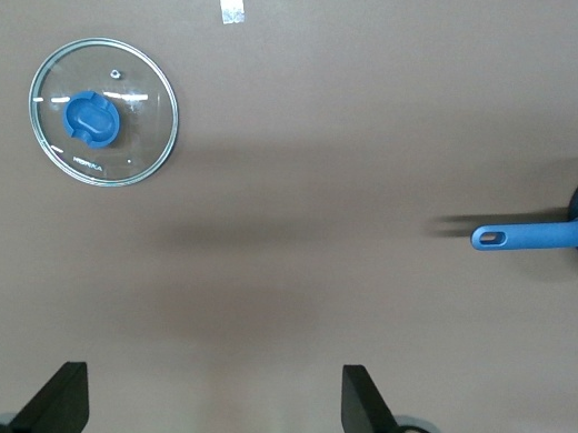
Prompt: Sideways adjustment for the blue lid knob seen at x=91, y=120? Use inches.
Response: Probably 6.2 in left.

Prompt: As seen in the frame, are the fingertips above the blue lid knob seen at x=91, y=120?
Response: No.

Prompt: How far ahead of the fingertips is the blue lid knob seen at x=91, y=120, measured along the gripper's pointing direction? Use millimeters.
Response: Looks like 320 mm.

